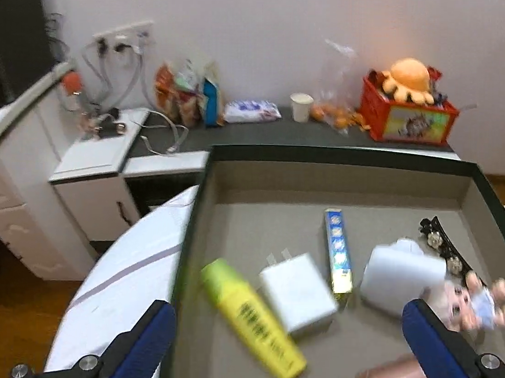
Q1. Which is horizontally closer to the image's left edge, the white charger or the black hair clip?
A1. the white charger

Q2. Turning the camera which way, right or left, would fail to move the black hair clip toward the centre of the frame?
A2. left

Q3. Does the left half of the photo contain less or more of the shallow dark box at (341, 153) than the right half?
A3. less

